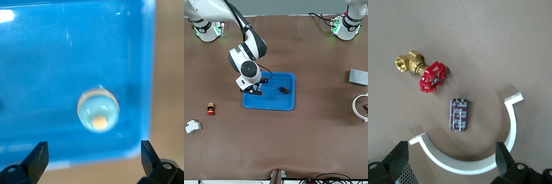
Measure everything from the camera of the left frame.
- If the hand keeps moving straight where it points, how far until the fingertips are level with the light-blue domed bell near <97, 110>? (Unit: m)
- Roughly 0.057 meters ahead of the tips.
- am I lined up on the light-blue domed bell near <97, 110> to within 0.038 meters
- yep
